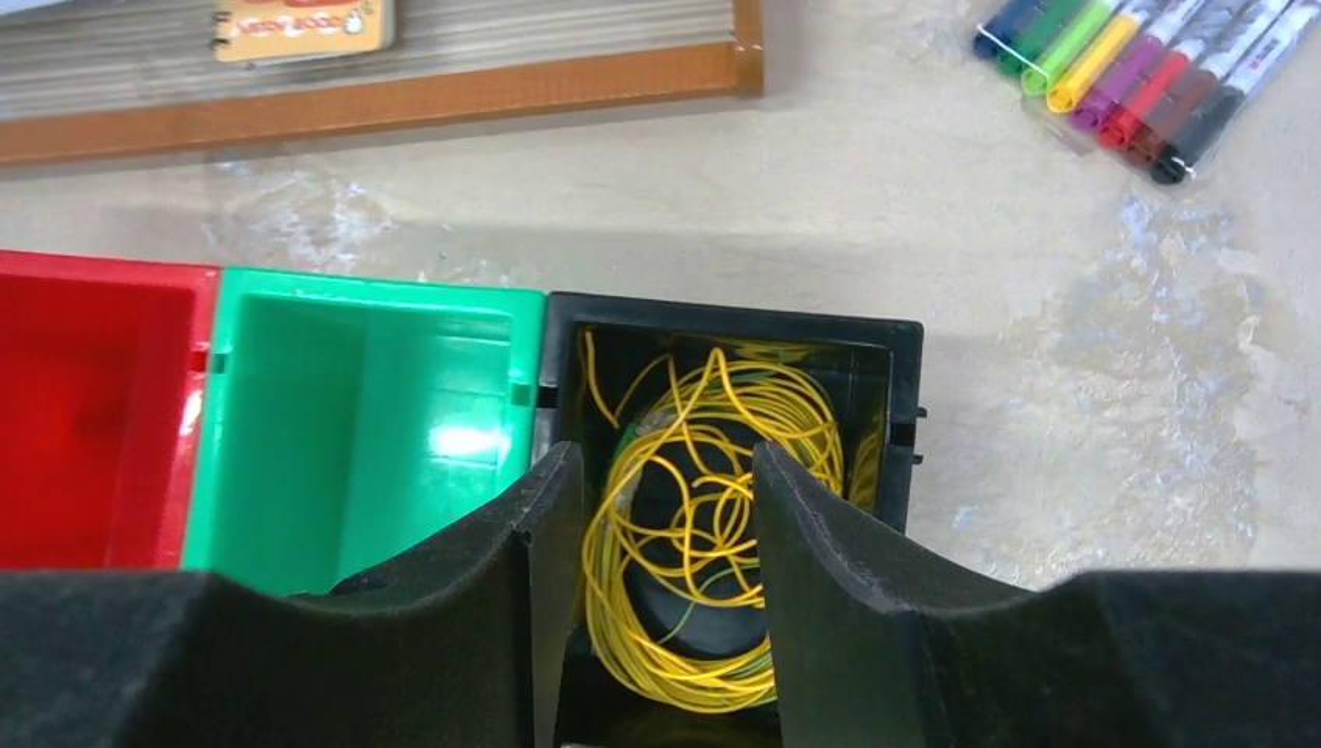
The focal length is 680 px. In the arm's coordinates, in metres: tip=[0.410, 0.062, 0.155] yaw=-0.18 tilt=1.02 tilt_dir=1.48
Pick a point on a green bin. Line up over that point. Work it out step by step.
Green bin: pixel (369, 413)
Spot straight below the gripper: (713, 458)
Error right in the image ≈ -0.157 m
Error up in the image ≈ 0.021 m
Image right, in the arm's axes = (cos(yaw), sin(yaw)) = (cos(-0.18), sin(-0.18)) = (0.984, -0.179)
Image up, in the arm's axes = (-sin(yaw), cos(yaw)) = (0.179, 0.984)
Move = error right × image right + error up × image up = -0.157 × (0.984, -0.179) + 0.021 × (0.179, 0.984) = (-0.151, 0.049) m
Target = tip + move = (0.410, 0.062) + (-0.151, 0.049) = (0.259, 0.111) m
Length of the move = √((-0.151)² + 0.049²) = 0.159 m
Lined up to begin with (within 0.02 m)? 0.159 ≥ 0.02, so no
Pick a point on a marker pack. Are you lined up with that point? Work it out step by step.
Marker pack: pixel (1139, 74)
Spot straight below the gripper: (713, 458)
Error right in the image ≈ 0.173 m
Error up in the image ≈ 0.151 m
Image right, in the arm's axes = (cos(yaw), sin(yaw)) = (cos(-0.18), sin(-0.18)) = (0.984, -0.179)
Image up, in the arm's axes = (-sin(yaw), cos(yaw)) = (0.179, 0.984)
Move = error right × image right + error up × image up = 0.173 × (0.984, -0.179) + 0.151 × (0.179, 0.984) = (0.197, 0.118) m
Target = tip + move = (0.410, 0.062) + (0.197, 0.118) = (0.607, 0.180) m
Length of the move = √(0.197² + 0.118²) = 0.230 m
Lined up (within 0.02 m)? 0.230 ≥ 0.02, so no
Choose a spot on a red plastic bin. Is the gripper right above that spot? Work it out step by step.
Red plastic bin: pixel (103, 318)
Spot straight below the gripper: (713, 458)
Error right in the image ≈ -0.259 m
Error up in the image ≈ 0.061 m
Image right, in the arm's axes = (cos(yaw), sin(yaw)) = (cos(-0.18), sin(-0.18)) = (0.984, -0.179)
Image up, in the arm's axes = (-sin(yaw), cos(yaw)) = (0.179, 0.984)
Move = error right × image right + error up × image up = -0.259 × (0.984, -0.179) + 0.061 × (0.179, 0.984) = (-0.244, 0.106) m
Target = tip + move = (0.410, 0.062) + (-0.244, 0.106) = (0.166, 0.168) m
Length of the move = √((-0.244)² + 0.106²) = 0.266 m
Lined up (within 0.02 m)? 0.266 ≥ 0.02, so no
